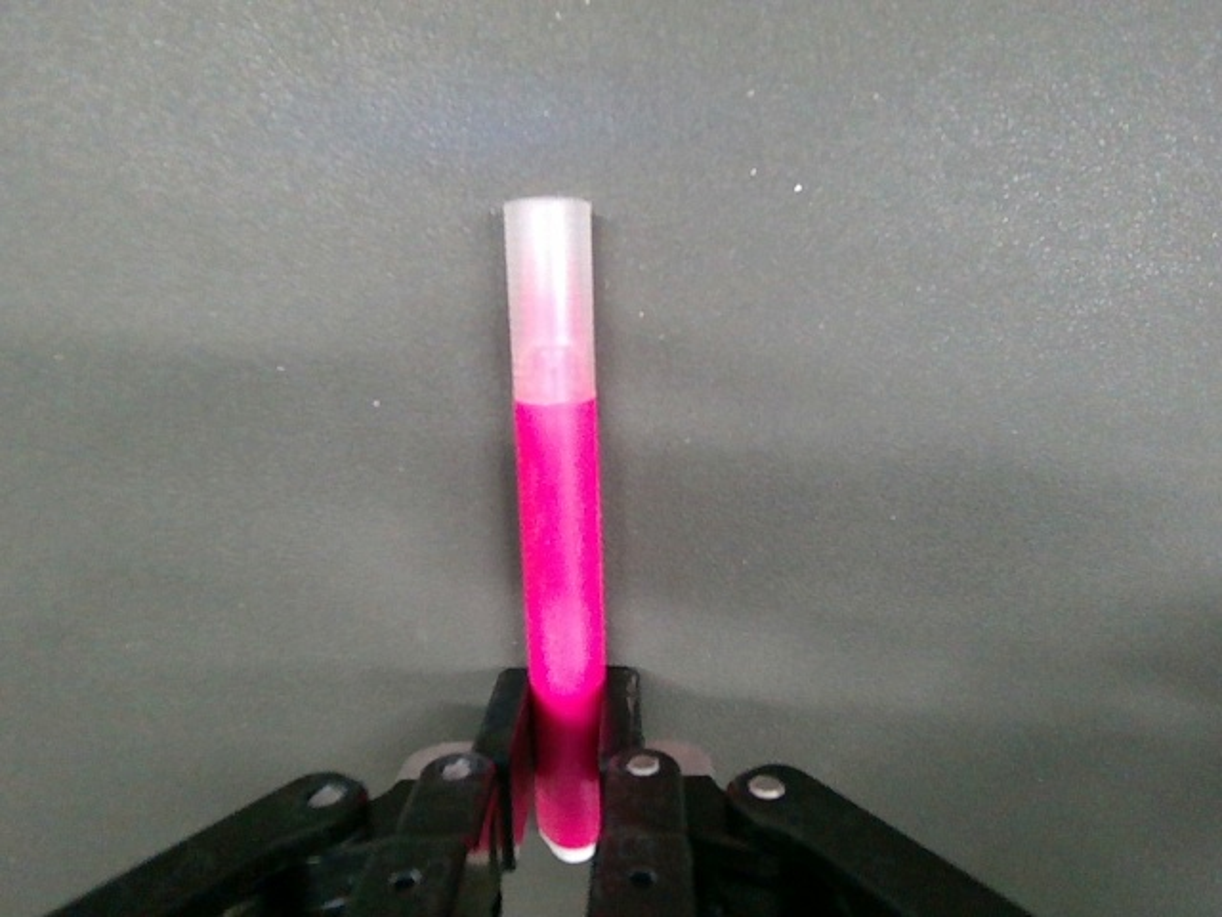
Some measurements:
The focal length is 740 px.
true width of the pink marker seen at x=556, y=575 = 1.5 centimetres
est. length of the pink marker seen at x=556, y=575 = 12.6 centimetres
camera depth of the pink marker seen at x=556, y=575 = 13.4 centimetres
